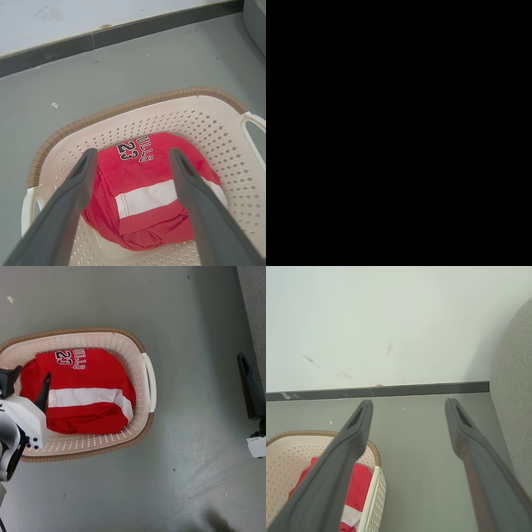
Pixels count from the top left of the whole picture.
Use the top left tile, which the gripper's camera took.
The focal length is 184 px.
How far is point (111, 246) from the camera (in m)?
0.295
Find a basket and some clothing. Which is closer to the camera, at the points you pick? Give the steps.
Basket: pixel (233, 148), depth ≈ 27.5 cm
Clothing: pixel (137, 173), depth ≈ 30.6 cm
Comparison: 27.5 < 30.6
Answer: basket
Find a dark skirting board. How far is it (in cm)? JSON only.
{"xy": [67, 48], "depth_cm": 40.2}
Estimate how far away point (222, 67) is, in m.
0.469
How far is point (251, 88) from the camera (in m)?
0.459
